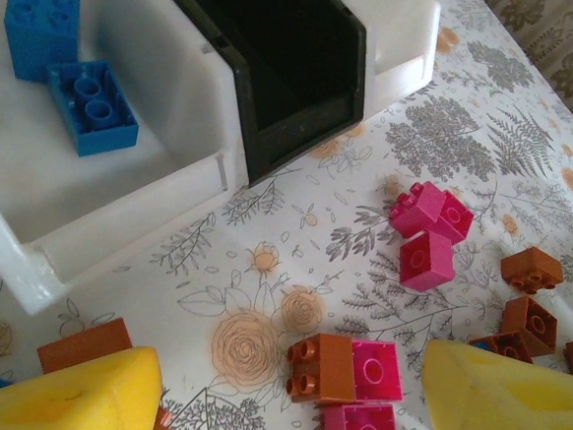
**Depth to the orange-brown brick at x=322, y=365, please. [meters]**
0.186 m

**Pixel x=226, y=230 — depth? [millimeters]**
233 mm

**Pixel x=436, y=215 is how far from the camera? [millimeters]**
275 mm

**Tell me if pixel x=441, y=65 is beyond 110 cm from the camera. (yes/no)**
No

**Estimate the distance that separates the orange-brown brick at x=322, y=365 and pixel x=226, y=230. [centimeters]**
9.6 cm

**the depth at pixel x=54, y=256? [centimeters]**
14.7 cm

